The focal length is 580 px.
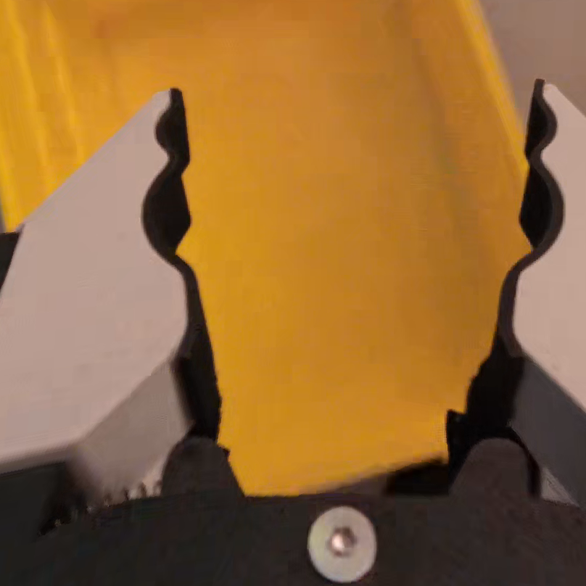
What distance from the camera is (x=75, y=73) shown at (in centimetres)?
31.3

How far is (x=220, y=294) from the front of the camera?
35.3cm

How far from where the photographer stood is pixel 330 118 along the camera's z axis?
32.4 centimetres

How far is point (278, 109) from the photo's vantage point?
0.330 metres

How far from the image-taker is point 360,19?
0.312 metres

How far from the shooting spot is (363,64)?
0.315 m

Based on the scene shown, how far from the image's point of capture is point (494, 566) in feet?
0.180

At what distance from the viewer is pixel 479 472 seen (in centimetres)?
6.4
